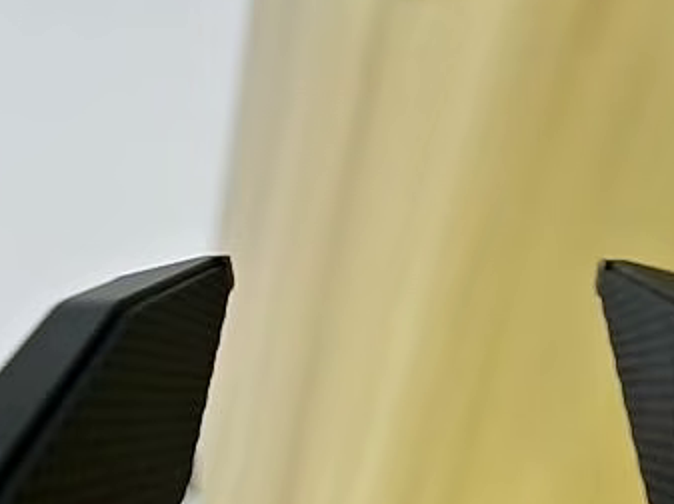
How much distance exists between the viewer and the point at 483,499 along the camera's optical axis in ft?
0.625

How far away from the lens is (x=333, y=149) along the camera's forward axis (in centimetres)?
36.0

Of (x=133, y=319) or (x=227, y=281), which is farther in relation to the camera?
(x=227, y=281)

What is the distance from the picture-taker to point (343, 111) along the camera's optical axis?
352 millimetres

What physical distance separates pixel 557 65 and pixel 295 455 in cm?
27.7

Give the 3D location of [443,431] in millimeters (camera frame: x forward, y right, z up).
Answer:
(216, 38, -63)

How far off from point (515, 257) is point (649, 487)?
0.363 feet

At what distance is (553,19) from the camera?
178 mm

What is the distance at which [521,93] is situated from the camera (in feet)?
0.622

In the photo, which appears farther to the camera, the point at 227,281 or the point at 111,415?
the point at 227,281

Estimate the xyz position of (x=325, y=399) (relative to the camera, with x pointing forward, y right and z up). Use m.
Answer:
(0.331, -0.006, -0.078)

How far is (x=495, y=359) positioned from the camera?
19.0 cm

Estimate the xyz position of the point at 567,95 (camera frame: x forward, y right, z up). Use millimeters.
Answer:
(169, 67, 46)

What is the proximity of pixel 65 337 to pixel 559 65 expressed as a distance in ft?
0.511

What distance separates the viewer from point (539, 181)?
0.584ft

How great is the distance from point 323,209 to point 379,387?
0.134 meters

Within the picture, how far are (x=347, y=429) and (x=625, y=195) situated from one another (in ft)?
0.629

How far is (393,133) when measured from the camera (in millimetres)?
283

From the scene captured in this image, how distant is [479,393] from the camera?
197 millimetres
